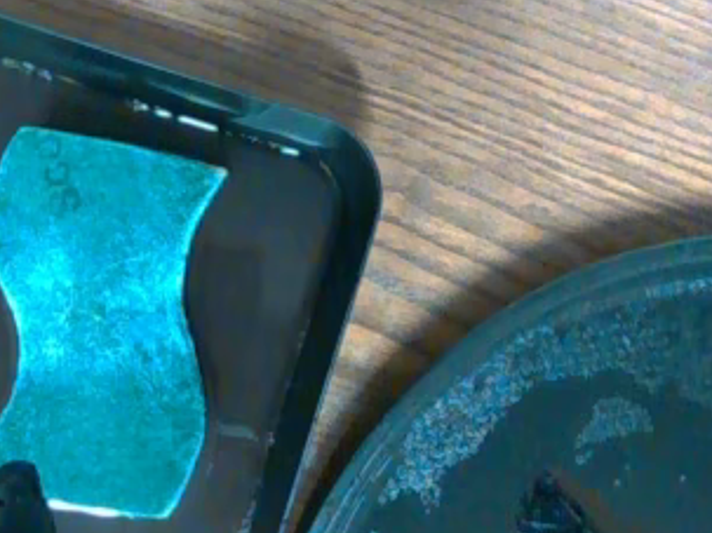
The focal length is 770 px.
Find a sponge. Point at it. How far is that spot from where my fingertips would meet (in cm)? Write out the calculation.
Where the fingertips would meet: at (277, 506), depth ≈ 9.5 cm
Sponge: at (99, 200), depth ≈ 24.0 cm
Forward = object depth − fingertip depth = 24.0 − 9.5 = 14.5 cm
Right of the fingertips ≈ -5.7 cm
Down from the fingertips ≈ -4.5 cm
Straight-line distance = √(forward² + right² + down²) = √(14.5² + (-5.7)² + (-4.5)²) = 16.2 cm
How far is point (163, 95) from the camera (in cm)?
25.7
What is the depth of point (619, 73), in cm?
29.6
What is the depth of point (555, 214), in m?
0.290
